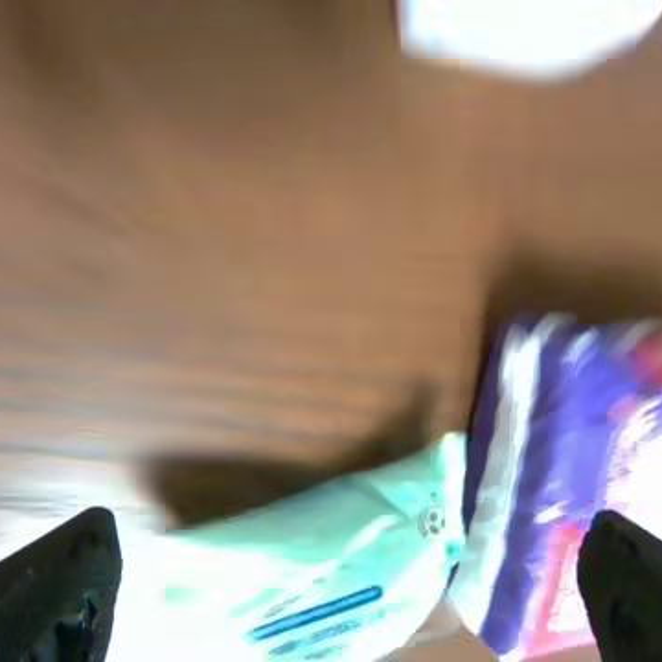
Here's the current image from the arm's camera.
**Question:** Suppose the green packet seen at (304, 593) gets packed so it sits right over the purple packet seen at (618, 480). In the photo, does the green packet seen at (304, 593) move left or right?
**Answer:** Right

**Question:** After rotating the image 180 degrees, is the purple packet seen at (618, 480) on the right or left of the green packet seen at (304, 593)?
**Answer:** Left

